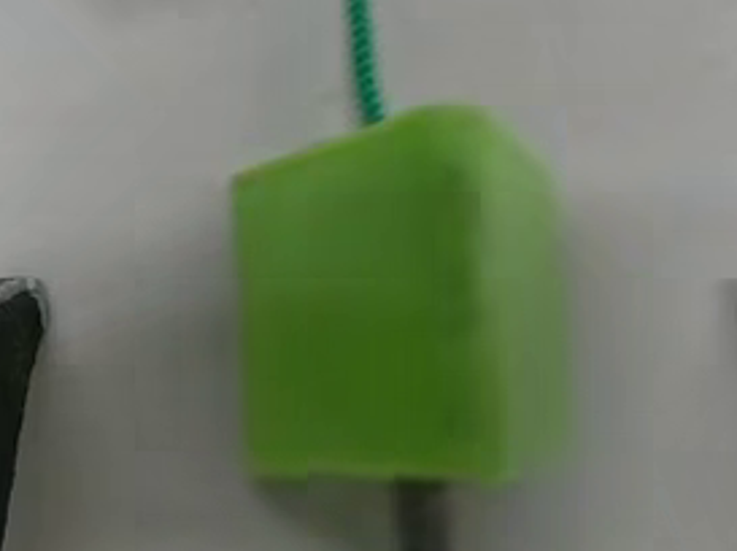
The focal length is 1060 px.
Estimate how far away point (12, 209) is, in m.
0.104
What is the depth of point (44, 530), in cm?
9.8
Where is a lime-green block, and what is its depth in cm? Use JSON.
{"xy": [400, 263], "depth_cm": 8.8}
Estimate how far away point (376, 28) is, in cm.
11.0
